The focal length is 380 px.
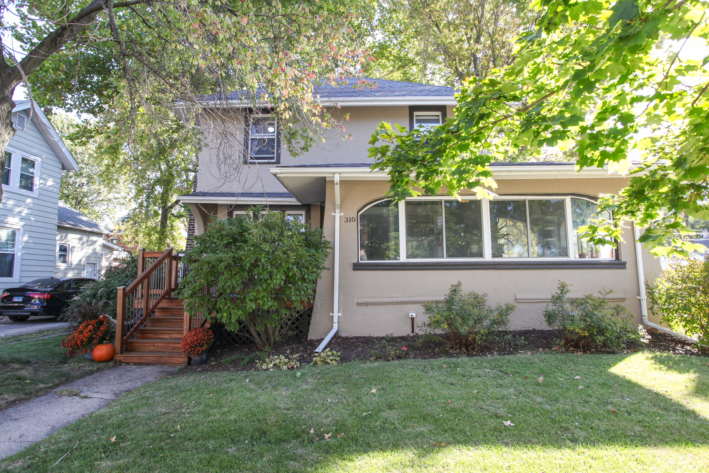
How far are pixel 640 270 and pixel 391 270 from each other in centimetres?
477

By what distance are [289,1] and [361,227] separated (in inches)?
188

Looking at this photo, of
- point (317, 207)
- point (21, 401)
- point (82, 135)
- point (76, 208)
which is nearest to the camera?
point (21, 401)

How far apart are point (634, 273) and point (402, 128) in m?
6.53

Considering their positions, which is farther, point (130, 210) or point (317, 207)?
point (130, 210)

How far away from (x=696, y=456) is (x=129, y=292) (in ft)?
26.2

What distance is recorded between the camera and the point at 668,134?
352 cm

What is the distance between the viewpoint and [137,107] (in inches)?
267

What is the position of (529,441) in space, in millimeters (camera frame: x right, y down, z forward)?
(1494, 1747, 3201)

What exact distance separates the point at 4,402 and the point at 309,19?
21.6 feet

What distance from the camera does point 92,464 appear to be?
10.2 ft

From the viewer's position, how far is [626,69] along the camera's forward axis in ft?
8.23

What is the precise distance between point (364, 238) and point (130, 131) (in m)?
4.39

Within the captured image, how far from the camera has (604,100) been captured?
3273 millimetres

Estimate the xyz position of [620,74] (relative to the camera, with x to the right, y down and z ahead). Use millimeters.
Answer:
(1934, -1175, 2729)

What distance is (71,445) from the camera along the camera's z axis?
3.46 m

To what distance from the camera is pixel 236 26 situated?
5102 mm

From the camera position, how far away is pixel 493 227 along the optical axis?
7625mm

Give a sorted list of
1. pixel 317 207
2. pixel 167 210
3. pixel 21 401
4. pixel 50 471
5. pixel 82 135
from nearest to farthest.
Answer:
pixel 50 471, pixel 21 401, pixel 317 207, pixel 82 135, pixel 167 210

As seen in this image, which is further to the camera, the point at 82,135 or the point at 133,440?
the point at 82,135

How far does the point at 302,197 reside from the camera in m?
9.26

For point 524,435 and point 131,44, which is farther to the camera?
point 131,44

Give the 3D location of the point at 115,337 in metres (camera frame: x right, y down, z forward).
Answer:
(-4.57, 1.94, 7.19)
